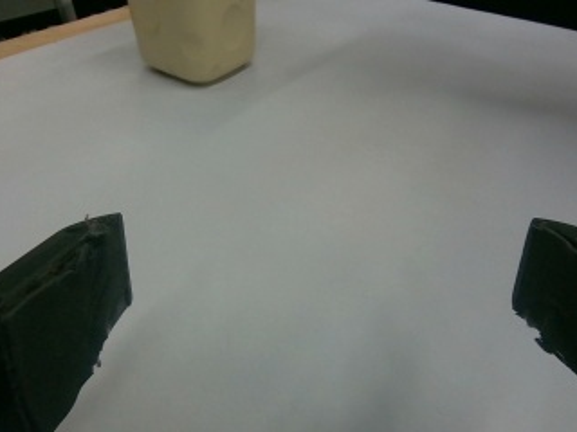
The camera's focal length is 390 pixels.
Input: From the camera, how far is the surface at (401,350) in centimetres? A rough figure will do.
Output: Somewhere near 16 cm.
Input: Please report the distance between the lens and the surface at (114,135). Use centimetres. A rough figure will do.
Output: Roughly 27 cm.
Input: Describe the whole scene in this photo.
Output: Two dark gripper fingers with worn, ragged edges reach in from the left and right over a smooth, pale surface. Near the top left stands a cream-coloured object with shallow round dents, its upper part cut off by the frame. The middle of the surface is empty.
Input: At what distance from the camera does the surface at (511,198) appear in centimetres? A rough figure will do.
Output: 24 cm or so.
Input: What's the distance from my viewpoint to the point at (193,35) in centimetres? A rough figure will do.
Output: Roughly 29 cm.
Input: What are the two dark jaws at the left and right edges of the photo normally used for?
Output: Gripping and holding objects
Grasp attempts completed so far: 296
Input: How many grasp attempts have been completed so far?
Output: So far, 296 grasp attempts have been completed.
